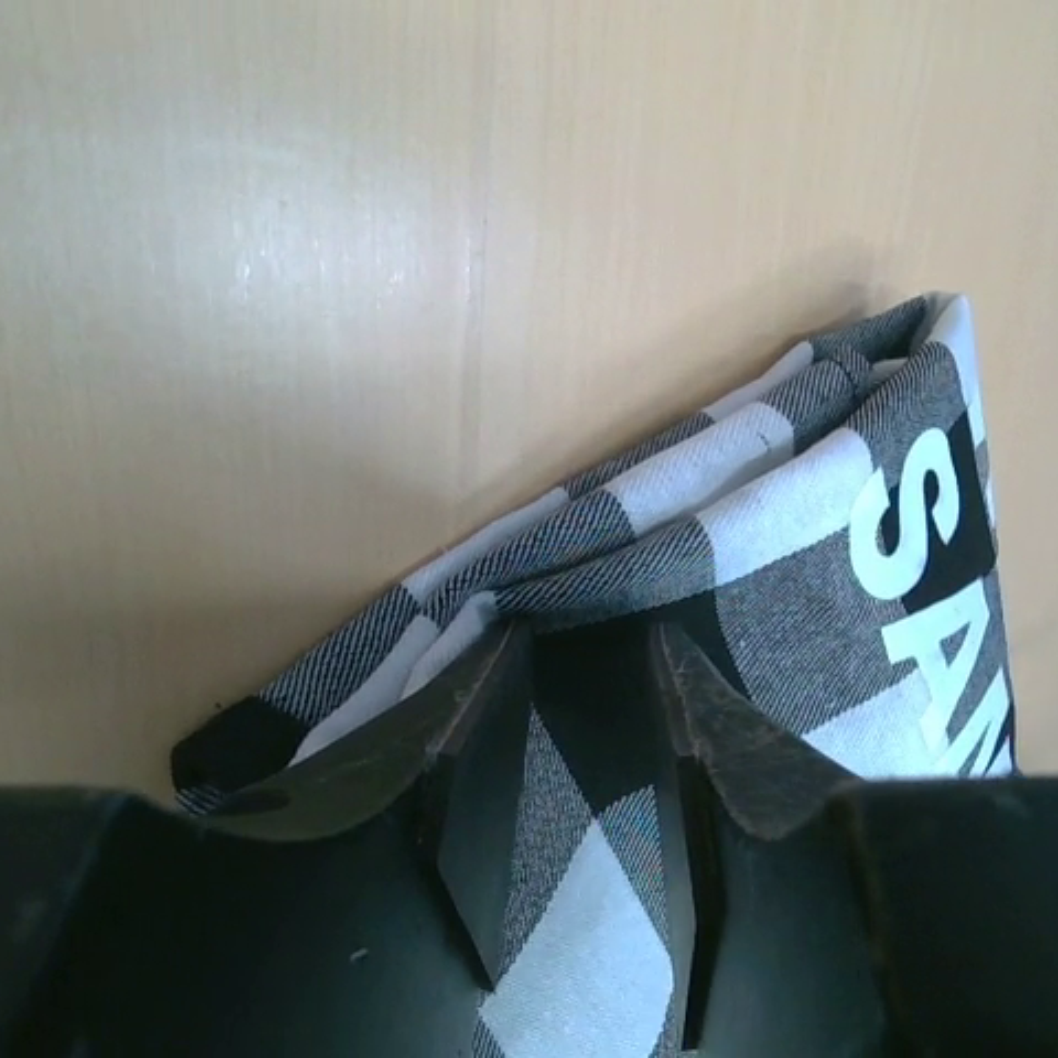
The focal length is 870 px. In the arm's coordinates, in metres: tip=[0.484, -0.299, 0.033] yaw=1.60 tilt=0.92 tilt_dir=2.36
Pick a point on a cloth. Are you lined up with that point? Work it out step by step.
Cloth: at (805, 523)
Where the gripper would land if lowered straight down: (585, 635)
Gap right in the image ≈ 0.036 m
Gap up in the image ≈ 0.016 m
Image right, in the arm's axes = (cos(yaw), sin(yaw)) = (cos(1.60), sin(1.60)) = (-0.029, 1.000)
Image up, in the arm's axes = (-sin(yaw), cos(yaw)) = (-1.000, -0.029)
Move = gap right * image right + gap up * image up = 0.036 * (-0.029, 1.000) + 0.016 * (-1.000, -0.029) = (-0.017, 0.036) m
New position = tip + move = (0.484, -0.299) + (-0.017, 0.036) = (0.467, -0.263) m
Distance to move = sqrt((-0.017)^2 + 0.036^2) = 0.040 m
Lined up (within 0.02 m)? 0.040 >= 0.02, so no
